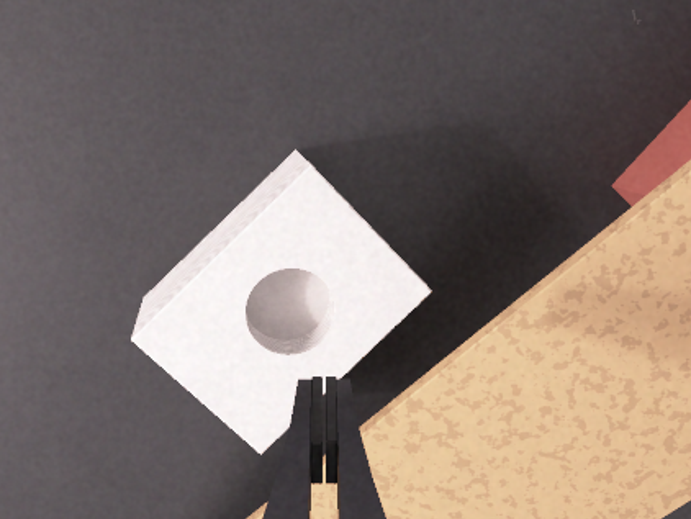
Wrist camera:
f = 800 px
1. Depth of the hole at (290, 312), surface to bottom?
Around 1.3 cm.
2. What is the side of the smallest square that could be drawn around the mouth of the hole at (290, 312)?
Around 2.5 cm.
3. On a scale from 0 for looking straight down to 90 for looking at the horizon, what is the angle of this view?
Around 16°.
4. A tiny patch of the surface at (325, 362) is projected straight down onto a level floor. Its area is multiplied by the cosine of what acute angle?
Around 0°.
